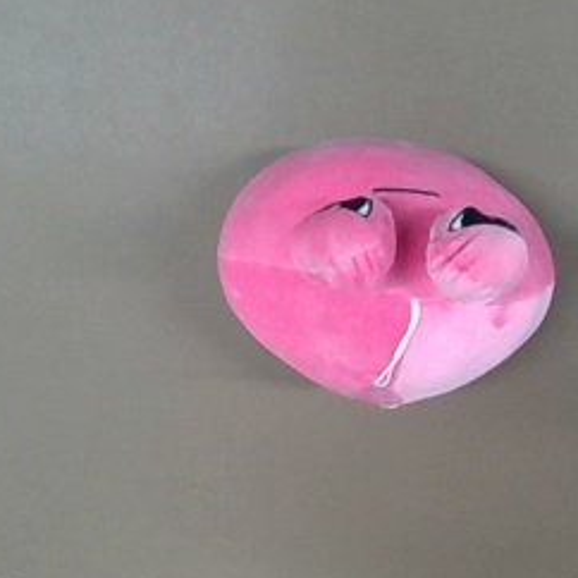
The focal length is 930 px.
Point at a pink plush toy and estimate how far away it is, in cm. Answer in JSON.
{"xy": [385, 268], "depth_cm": 43.8}
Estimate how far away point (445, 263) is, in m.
0.429
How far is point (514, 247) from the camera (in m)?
0.428
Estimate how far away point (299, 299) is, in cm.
48.0
